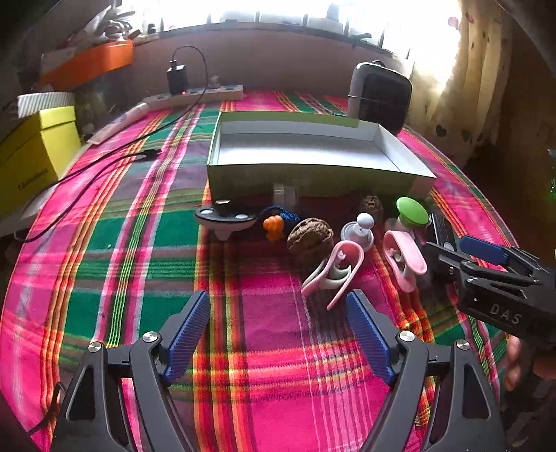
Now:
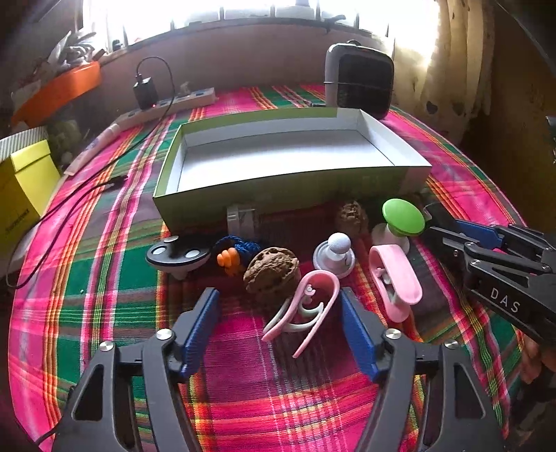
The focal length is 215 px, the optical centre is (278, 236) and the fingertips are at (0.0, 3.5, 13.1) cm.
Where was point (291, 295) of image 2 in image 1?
[326, 257]
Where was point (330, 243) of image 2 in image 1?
[358, 220]
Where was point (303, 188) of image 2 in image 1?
[334, 179]
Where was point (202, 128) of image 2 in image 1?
[237, 119]
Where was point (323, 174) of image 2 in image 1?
[351, 170]
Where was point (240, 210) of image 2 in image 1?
[285, 186]
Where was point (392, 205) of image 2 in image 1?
[404, 201]
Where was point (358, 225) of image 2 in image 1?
[376, 213]
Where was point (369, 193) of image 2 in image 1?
[384, 192]
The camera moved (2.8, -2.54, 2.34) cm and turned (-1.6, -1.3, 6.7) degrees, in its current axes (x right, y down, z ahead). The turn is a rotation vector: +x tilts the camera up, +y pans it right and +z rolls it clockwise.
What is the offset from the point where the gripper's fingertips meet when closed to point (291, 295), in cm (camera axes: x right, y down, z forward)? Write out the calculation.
In image 1: (326, 257)
Lens distortion: small
With the camera's turn undone = (326, 257) rotated by (1.6, 1.3, -6.7) degrees = (333, 245)
Shift in y = 245 - 295 = -50 px
Pixels from centre = 245 - 236 = 9 px
Depth = (focal length * move down - pixels from centre * move ahead) / shift = (215 * (-2.54) - 9 * 2.34) / (-50) = (-546.1 - 21.06) / (-50) = -567.16 / (-50) = 11.3 cm
Right of the camera = (x - centre x) * depth / focal length = (291 - 278) * 11.3 / 215 = 0.7 cm
Down from the camera = (y - centre y) * depth / focal length = (295 - 236) * 11.3 / 215 = 3.1 cm
From the fingertips = (right, down, depth) - fingertips = (0.7, 3.1, 11.3) - (0.0, 3.5, 13.1) = (0.7, -0.4, -1.8) cm
Between the fingers? yes
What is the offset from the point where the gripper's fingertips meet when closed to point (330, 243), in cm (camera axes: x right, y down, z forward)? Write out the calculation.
In image 1: (358, 220)
Lens distortion: small
With the camera's turn undone = (358, 220) rotated by (1.6, 1.3, -6.7) degrees = (361, 204)
Shift in y = 204 - 243 = -39 px
Pixels from centre = 204 - 236 = -32 px
Depth = (focal length * move down - pixels from centre * move ahead) / shift = (215 * (-2.54) - (-32) * 2.34) / (-39) = (-546.1 - (-74.88)) / (-39) = -471.22 / (-39) = 12.1 cm
Right of the camera = (x - centre x) * depth / focal length = (330 - 278) * 12.1 / 215 = 2.9 cm
Down from the camera = (y - centre y) * depth / focal length = (243 - 236) * 12.1 / 215 = 0.4 cm
From the fingertips = (right, down, depth) - fingertips = (2.9, 0.4, 12.1) - (0.0, 3.5, 13.1) = (2.9, -3.1, -1.0) cm
Between the fingers? no
